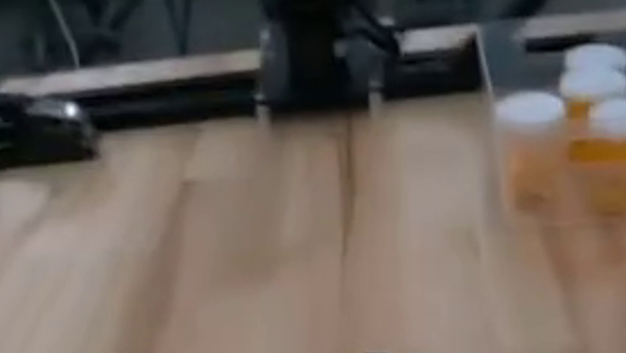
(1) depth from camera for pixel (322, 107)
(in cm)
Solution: About 71.6cm.
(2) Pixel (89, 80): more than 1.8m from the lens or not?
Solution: No.
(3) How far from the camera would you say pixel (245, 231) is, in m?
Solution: About 0.551m.
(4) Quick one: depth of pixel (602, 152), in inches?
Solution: About 18.4in.
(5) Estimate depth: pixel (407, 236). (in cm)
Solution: About 51.5cm.
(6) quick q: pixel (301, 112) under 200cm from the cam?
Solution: Yes.
